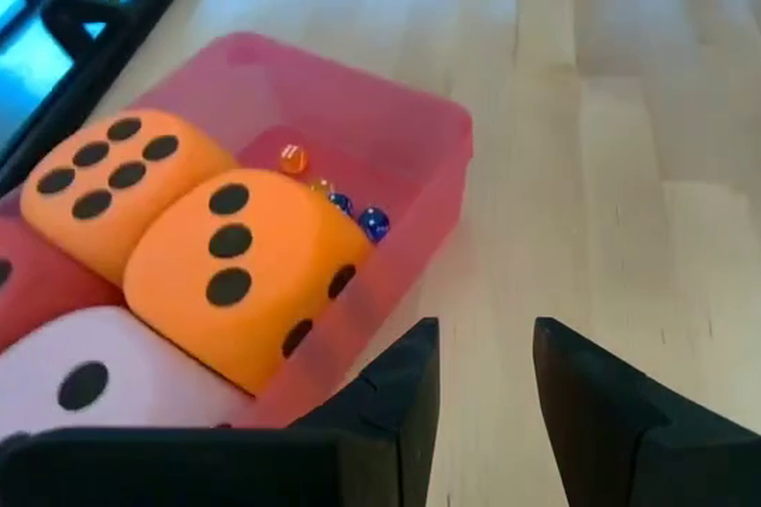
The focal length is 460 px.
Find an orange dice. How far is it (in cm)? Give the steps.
Location: (106, 178)
Edges: (59, 245), (182, 119)
Size in pixels = sqrt((182 - 59)^2 + (245 - 119)^2) = 176 px
True size ≈ 7.8 cm
Distance = focal length * true size / size in pixels = 460 * 7.8 / 176 = 20.4 cm
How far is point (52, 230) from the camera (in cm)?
19.3
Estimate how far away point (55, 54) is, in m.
0.392
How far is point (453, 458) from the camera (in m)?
0.209
